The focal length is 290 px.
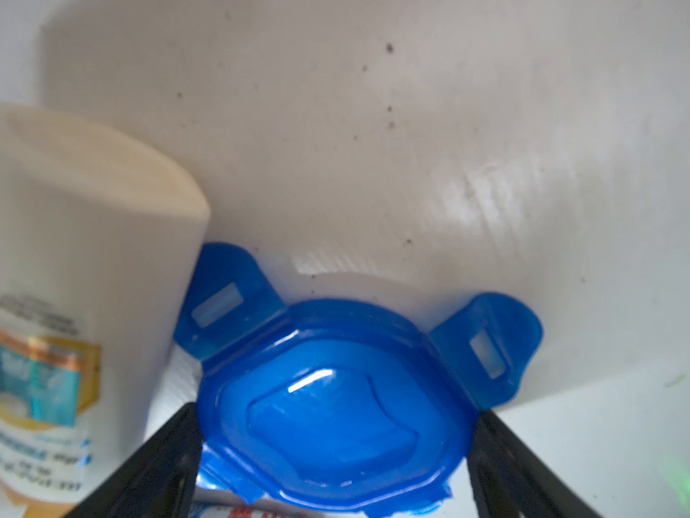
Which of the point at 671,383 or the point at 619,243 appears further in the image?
the point at 671,383

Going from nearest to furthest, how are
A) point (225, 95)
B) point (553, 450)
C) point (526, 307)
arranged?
point (225, 95), point (526, 307), point (553, 450)

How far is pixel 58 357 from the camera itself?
5.9 centimetres

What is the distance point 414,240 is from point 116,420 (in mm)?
86

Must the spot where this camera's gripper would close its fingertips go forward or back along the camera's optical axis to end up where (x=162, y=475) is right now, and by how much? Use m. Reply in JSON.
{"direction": "back", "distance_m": 0.023}

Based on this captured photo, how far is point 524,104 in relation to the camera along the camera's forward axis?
0.061 metres

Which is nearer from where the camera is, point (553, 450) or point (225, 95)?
point (225, 95)

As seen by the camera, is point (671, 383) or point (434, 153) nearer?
point (434, 153)

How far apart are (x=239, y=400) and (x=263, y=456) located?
0.023m

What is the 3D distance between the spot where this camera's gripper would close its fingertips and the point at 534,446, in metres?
0.073

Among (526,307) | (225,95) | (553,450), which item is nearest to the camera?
(225,95)

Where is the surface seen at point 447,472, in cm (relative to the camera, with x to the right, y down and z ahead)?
(3.2, 6.3, 9.6)

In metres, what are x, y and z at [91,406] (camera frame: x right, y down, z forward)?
(-0.060, 0.033, 0.066)

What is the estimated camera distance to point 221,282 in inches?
2.90

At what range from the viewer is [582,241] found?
2.94 inches

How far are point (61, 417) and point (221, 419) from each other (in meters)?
0.038

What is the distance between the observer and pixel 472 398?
3.53 inches

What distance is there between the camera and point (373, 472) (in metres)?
0.096

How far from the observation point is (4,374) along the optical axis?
5.9cm

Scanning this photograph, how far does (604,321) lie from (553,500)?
0.047 meters

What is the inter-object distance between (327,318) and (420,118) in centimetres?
4.9

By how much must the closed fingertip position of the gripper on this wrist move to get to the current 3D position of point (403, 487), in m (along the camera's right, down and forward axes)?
(0.024, 0.021, 0.002)

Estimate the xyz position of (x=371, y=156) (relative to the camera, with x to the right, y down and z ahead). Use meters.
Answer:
(0.006, -0.021, 0.065)

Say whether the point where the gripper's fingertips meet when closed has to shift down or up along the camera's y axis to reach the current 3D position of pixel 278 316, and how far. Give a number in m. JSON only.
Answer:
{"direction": "up", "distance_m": 0.034}

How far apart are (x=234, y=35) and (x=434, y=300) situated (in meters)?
0.074

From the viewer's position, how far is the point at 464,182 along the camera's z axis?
2.67 inches

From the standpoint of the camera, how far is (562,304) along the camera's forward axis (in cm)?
8.2
